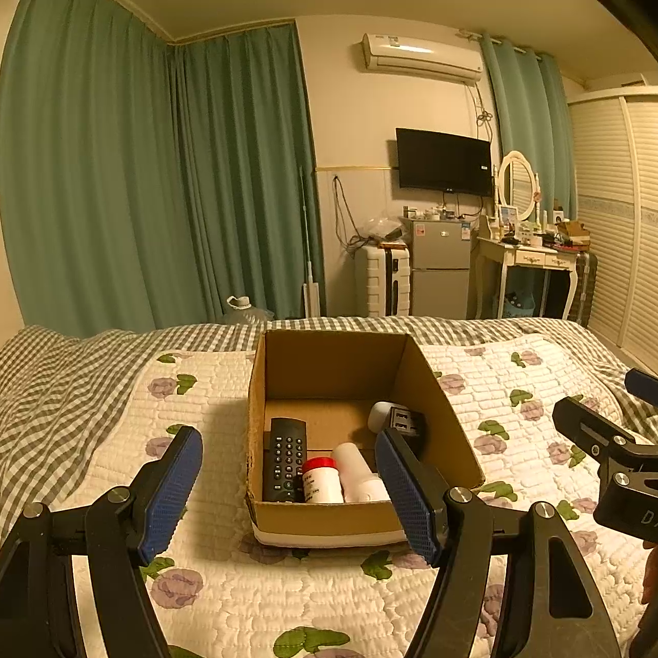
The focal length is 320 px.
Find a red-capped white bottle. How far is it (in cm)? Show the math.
Pixel: (321, 480)
Edges: (302, 482), (339, 479)
Size in the image = √((339 − 302)² + (482 − 479)²) = 37 px
True size ≈ 3.4 cm
Depth = focal length × true size ÷ size in the image = 320 × 3.4 ÷ 37 = 29.4 cm
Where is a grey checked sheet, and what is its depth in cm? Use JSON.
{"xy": [17, 411], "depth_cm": 37.8}
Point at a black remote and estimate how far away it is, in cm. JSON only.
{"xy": [285, 459], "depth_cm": 31.6}
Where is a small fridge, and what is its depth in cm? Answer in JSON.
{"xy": [440, 267], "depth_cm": 167.8}
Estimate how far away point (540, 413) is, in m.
0.353
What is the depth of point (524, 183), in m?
1.540
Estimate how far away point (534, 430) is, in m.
0.334
